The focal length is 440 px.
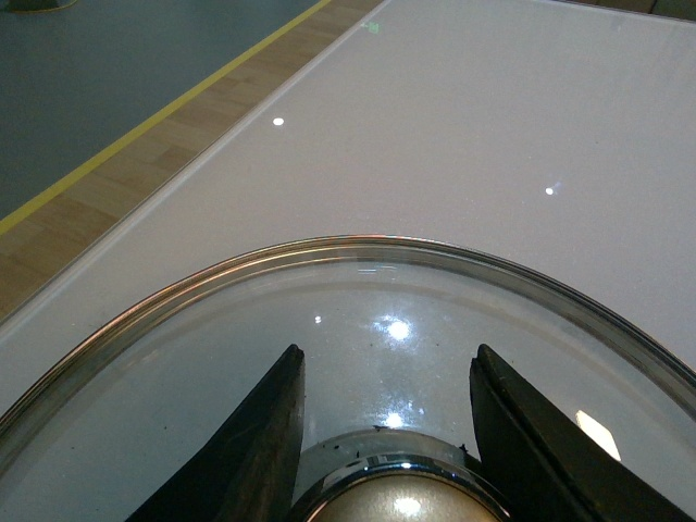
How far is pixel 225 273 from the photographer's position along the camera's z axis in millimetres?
163

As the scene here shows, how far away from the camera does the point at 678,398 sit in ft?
0.433

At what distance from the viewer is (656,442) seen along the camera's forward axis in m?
0.137

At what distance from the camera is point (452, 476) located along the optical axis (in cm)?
7.7

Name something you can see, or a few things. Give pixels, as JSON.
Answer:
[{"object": "glass lid", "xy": [359, 309]}]

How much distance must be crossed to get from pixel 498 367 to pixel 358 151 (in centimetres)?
17.5

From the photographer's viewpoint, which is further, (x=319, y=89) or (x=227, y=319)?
(x=319, y=89)

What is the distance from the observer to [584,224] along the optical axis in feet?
0.669

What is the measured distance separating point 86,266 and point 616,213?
243 millimetres

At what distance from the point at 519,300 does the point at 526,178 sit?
3.66 inches

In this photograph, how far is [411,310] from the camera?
17.3cm

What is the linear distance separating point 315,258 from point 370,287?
0.082ft

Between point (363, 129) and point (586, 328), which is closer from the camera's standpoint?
point (586, 328)

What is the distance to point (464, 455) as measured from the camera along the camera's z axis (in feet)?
0.277

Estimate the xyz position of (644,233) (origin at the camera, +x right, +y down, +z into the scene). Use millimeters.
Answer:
(139, -16, 201)

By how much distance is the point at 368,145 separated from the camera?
244mm

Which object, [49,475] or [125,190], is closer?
[49,475]

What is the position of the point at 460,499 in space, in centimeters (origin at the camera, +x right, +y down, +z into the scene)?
(1.9, 3.9, 7.1)
